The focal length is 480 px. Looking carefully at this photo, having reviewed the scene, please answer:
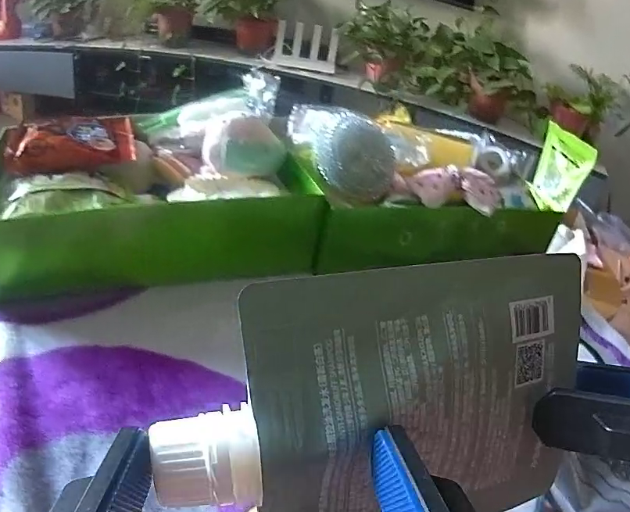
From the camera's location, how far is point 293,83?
68.15 inches

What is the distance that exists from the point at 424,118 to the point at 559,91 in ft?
1.52

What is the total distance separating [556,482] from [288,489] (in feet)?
0.59

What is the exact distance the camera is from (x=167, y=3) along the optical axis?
1554mm

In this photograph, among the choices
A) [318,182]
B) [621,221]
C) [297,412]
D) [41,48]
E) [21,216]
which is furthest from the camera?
[41,48]

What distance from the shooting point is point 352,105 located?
1.62 m

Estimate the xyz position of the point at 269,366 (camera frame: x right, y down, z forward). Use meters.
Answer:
(-0.011, 0.026, 0.110)

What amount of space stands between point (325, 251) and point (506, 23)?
1476 mm

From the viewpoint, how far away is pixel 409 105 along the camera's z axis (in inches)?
58.75

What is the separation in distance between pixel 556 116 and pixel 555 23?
35.6 centimetres

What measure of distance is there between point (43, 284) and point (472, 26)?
1609mm

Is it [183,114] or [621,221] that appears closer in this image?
[183,114]

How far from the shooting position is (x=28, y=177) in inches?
13.28

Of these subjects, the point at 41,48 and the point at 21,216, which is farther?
the point at 41,48

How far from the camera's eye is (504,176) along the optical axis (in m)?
0.49

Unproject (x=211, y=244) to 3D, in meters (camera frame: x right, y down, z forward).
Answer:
(-0.074, -0.009, 0.340)

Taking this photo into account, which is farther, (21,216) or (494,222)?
(494,222)

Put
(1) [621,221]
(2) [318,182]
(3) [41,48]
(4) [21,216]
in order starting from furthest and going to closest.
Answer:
1. (3) [41,48]
2. (1) [621,221]
3. (2) [318,182]
4. (4) [21,216]

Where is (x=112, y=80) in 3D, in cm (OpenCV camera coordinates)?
(-83.2, -77.0, 182.8)

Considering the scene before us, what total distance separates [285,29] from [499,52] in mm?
761

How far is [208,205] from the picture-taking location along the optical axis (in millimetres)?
322

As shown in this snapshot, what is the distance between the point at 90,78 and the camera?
6.044 feet

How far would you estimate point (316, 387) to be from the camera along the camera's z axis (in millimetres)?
112
